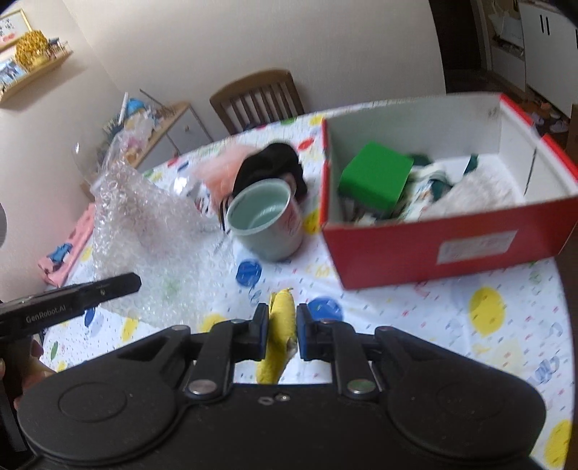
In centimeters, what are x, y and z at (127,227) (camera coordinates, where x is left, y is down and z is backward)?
(12.8, -1.5, -19.3)

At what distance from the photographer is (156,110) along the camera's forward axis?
1.142 m

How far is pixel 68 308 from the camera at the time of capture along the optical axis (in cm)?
12.0

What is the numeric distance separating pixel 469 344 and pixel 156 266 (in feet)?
0.965

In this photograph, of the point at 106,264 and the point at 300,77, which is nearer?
the point at 106,264

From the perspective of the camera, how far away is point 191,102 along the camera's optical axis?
3.947 ft

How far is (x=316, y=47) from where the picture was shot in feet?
3.110

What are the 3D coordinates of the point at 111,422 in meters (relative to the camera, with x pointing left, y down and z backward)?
(0.035, 0.035, -0.037)

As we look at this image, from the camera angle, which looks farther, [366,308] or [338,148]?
[338,148]

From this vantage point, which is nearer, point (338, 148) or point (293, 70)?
point (338, 148)

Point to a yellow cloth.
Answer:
[280,325]

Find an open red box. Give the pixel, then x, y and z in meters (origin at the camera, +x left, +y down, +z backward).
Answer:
(452,242), at (-0.142, -0.003, -0.195)

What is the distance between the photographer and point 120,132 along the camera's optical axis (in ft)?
2.982

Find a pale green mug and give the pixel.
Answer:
[267, 221]

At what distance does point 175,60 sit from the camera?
101.2 cm

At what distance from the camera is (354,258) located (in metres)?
0.235

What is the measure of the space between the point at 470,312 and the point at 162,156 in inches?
44.86

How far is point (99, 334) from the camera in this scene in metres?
0.406

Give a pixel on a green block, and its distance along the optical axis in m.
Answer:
(376, 177), 0.283 m

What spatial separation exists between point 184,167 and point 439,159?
2.040 feet

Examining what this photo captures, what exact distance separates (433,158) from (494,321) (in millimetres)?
257
